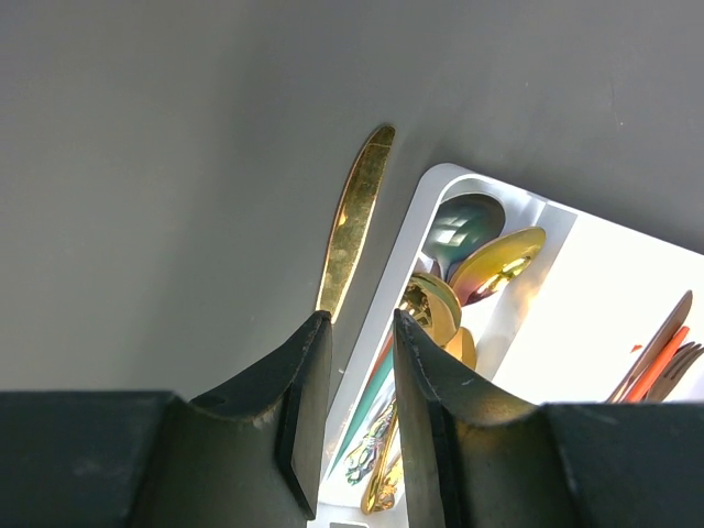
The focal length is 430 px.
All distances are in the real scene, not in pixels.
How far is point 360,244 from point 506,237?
0.081 meters

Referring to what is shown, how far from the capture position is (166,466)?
35 mm

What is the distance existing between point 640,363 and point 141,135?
1.179 ft

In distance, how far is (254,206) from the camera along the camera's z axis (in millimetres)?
234

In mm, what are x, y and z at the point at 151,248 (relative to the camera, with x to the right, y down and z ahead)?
(-113, -9, 234)

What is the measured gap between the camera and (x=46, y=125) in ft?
0.672

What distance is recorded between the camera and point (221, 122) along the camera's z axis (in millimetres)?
216

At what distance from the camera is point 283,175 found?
0.754 ft

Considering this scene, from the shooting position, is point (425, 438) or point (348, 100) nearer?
point (425, 438)

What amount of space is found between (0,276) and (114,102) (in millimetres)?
115

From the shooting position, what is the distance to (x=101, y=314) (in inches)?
9.58

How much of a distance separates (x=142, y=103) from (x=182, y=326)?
12.4cm

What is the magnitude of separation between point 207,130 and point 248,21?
0.180 feet

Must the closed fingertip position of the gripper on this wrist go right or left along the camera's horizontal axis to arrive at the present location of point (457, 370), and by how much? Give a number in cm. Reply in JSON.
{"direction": "right", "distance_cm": 2.0}

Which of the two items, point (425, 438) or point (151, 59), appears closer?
point (425, 438)

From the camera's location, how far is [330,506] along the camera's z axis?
31.8cm

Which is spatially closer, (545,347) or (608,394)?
(545,347)

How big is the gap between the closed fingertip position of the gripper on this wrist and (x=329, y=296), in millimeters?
112

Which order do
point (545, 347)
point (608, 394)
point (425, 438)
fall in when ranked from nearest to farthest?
1. point (425, 438)
2. point (545, 347)
3. point (608, 394)

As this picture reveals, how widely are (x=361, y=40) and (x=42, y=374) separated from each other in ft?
0.858

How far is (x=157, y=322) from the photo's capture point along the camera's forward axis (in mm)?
250

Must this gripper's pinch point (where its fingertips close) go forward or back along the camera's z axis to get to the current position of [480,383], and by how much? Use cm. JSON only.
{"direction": "back", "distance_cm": 6.6}

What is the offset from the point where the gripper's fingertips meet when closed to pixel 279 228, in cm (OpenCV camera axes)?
(-4.4, -3.9, 9.1)

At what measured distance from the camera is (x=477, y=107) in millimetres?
231

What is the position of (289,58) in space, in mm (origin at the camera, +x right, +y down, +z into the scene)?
(-33, -101, 209)

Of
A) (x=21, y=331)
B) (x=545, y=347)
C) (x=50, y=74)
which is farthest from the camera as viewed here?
(x=545, y=347)

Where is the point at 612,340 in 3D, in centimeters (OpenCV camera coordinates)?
(18.0, 5.4, 30.2)
